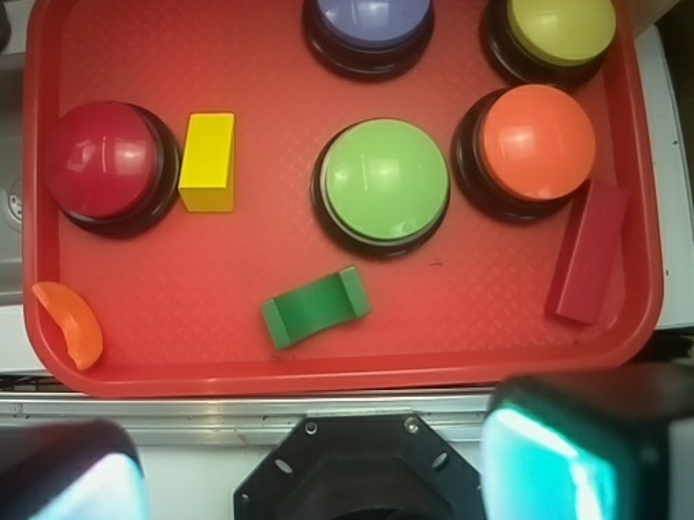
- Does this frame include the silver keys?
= Nope
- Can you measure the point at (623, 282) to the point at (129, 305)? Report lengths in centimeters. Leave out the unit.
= 33.0
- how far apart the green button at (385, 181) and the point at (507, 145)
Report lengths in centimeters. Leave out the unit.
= 7.6
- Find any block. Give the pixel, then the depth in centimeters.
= (312, 307), 27.7 centimetres
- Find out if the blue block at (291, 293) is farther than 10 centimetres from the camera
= Not in frame
